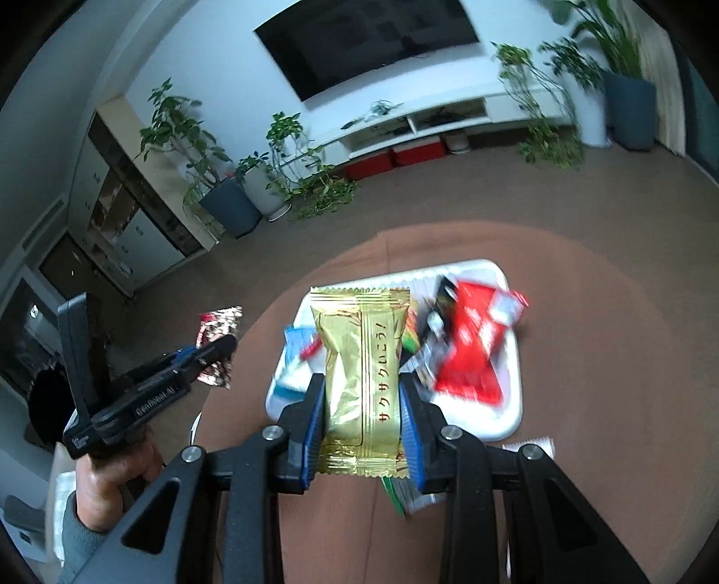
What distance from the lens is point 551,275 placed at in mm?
292

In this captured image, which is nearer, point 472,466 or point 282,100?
point 472,466

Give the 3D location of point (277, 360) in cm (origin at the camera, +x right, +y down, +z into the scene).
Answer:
(-13.2, 7.7, 41.0)

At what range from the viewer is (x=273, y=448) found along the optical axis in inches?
2.64

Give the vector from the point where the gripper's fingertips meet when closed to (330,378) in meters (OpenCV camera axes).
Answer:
(-0.013, -0.012, -0.032)

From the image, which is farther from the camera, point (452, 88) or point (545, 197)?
point (452, 88)

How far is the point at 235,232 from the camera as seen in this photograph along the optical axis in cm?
244.2

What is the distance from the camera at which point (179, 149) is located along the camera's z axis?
1.812 metres

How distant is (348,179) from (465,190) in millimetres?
1032

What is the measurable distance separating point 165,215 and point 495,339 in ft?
11.414

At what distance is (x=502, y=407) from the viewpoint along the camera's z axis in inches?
8.32

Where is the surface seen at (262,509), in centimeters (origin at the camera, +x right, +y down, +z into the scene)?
(-2.2, 4.3, 4.5)

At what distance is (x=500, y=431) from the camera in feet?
0.645

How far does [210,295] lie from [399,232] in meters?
2.036

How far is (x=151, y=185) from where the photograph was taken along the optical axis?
2062 mm

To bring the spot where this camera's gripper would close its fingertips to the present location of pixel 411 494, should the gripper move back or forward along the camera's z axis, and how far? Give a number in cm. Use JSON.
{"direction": "forward", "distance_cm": 7.9}

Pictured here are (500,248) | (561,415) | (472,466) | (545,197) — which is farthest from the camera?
(545,197)

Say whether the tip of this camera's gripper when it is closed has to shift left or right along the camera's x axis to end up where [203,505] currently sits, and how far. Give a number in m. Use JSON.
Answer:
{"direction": "left", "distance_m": 0.041}

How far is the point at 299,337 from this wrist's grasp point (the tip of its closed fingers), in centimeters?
24.0

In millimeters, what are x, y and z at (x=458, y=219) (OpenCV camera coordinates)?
(476, -453, 1248)

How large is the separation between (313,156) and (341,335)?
2.107 metres

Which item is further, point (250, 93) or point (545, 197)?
point (250, 93)

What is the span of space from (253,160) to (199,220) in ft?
3.789

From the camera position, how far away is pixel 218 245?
2.739 meters

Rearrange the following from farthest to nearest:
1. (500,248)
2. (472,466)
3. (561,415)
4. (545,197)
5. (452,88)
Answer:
1. (452,88)
2. (545,197)
3. (500,248)
4. (561,415)
5. (472,466)

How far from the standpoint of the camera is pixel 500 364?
0.237 m

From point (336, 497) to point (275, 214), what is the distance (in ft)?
8.009
